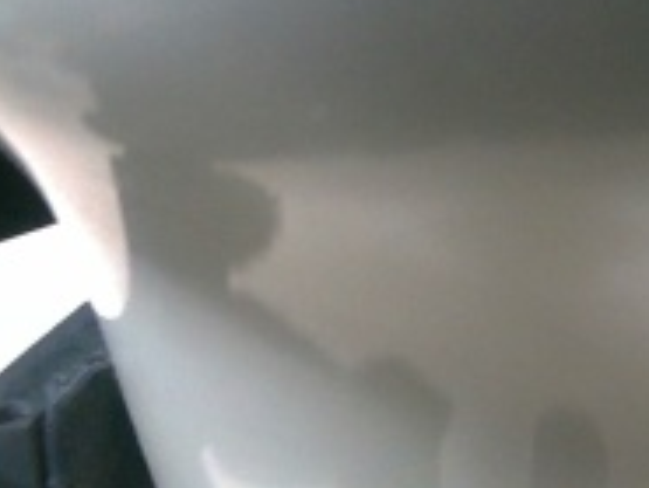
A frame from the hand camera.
Estimate the distance that separates the cup at (559, 254) and point (492, 251). Use millimetres.
4 mm

does point (50, 401) sit closer to the lens than point (492, 251) does
(yes/no)
no

How far does point (489, 198) lie from the point of view of this shot (millimetres)?
44 mm

Range to the cup at (559, 254) (millimetres)?
45 mm

